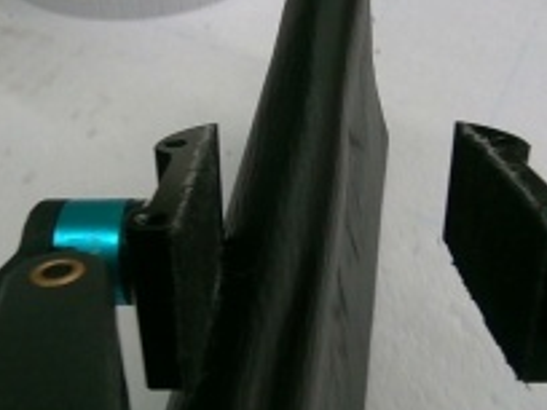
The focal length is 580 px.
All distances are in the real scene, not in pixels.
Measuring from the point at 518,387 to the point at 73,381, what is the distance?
0.16 meters

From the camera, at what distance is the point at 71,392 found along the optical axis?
0.186ft

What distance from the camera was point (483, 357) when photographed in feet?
0.60

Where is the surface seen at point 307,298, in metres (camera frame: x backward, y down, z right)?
(-0.103, 0.017, 0.006)

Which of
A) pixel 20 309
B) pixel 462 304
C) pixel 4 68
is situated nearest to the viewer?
pixel 20 309

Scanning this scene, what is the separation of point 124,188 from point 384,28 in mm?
154

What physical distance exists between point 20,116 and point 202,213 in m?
0.20

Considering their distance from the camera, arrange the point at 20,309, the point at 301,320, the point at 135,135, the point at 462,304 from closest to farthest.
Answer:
the point at 20,309, the point at 301,320, the point at 462,304, the point at 135,135

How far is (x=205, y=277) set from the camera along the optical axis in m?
0.10

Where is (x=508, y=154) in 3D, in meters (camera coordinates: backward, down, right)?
(-0.097, -0.009, 0.039)

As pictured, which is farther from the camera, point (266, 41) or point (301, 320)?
point (266, 41)

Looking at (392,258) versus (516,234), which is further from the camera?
(392,258)

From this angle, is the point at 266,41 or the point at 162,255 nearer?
the point at 162,255

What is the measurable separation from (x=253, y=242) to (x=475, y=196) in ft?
0.14

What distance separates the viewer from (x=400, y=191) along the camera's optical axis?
0.23 meters

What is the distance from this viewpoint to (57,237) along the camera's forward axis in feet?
0.28

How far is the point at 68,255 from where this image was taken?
78 mm

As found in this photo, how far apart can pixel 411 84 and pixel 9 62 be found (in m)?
0.19

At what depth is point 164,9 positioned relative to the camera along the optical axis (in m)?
0.30

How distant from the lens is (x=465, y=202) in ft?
0.35

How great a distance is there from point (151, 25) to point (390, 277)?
18.3cm

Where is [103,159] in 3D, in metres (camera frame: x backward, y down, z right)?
(-0.240, -0.019, -0.069)

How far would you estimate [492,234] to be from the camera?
95mm
